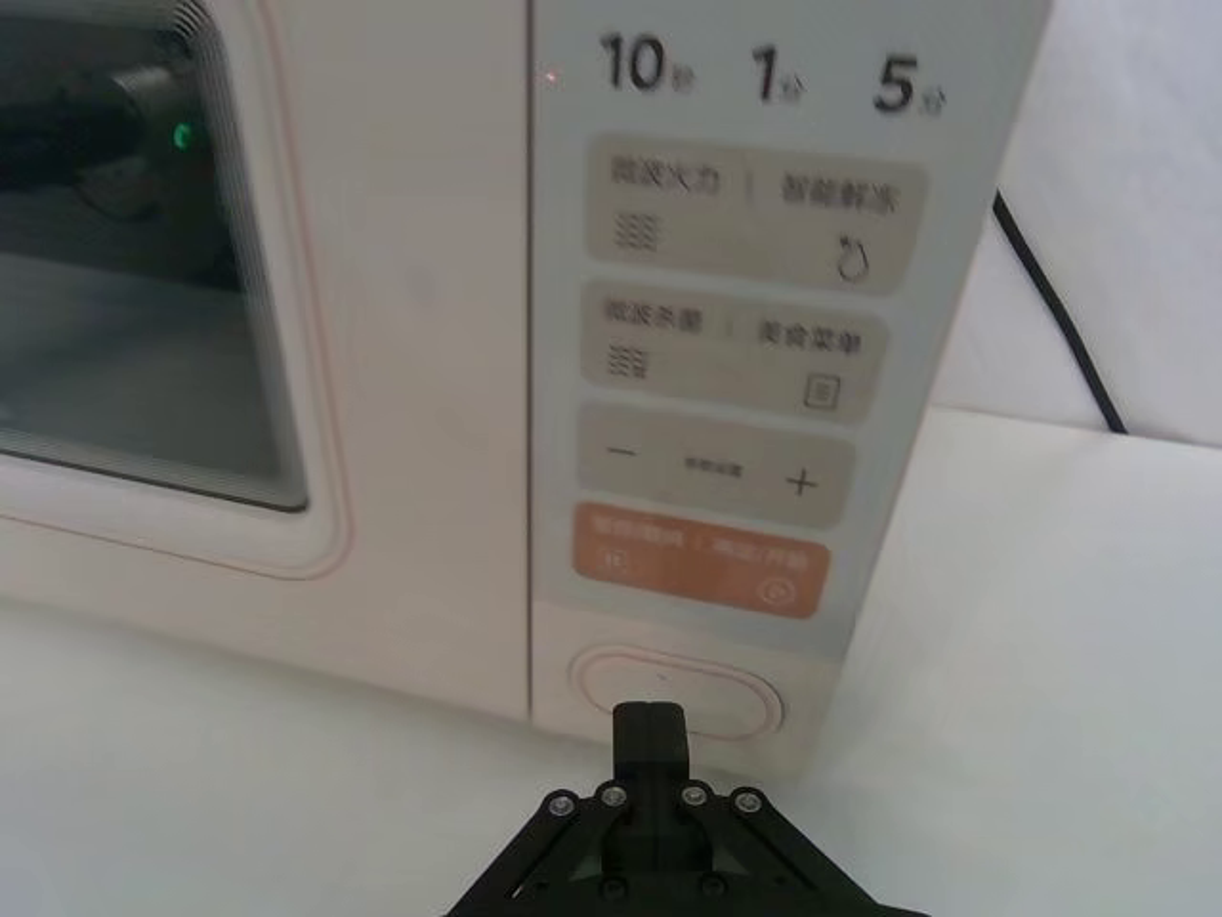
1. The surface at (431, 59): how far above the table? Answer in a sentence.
Its height is 19.2 cm.
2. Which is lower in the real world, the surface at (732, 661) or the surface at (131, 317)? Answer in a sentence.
It's the surface at (732, 661).
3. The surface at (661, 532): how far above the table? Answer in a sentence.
It's 9.9 cm up.
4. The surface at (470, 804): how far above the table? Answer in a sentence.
Its height is 0.0 cm.
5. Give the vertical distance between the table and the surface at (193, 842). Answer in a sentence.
Its height is 0.0 cm.
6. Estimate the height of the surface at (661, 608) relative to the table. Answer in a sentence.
Its height is 7.5 cm.
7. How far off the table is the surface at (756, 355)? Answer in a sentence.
It's 14.5 cm up.
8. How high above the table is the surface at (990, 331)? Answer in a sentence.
It's 5.1 cm up.
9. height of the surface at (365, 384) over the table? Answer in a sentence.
Its height is 12.4 cm.
